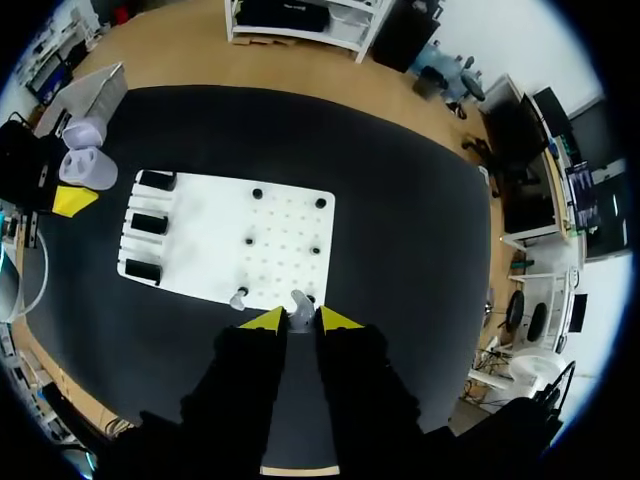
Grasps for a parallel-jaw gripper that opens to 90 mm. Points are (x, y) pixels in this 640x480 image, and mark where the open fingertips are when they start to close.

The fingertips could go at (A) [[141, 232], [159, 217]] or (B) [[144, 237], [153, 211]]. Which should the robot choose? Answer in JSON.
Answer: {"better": "B", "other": "too_narrow"}

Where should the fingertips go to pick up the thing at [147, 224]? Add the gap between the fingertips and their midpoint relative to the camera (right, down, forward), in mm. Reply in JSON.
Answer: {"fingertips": [[152, 242], [159, 210]], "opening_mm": 43, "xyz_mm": [-198, -9, 224]}

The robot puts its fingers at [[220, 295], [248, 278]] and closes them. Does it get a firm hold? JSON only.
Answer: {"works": false, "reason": "slips"}

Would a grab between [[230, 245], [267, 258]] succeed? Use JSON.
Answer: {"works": false, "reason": "misses"}

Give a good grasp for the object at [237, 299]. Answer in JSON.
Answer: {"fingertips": [[225, 292], [255, 299]]}

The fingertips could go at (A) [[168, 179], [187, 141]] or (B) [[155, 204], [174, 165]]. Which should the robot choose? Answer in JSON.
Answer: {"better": "B", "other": "finger_hits_object"}

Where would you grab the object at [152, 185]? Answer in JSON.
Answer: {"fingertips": [[157, 198], [166, 169]]}

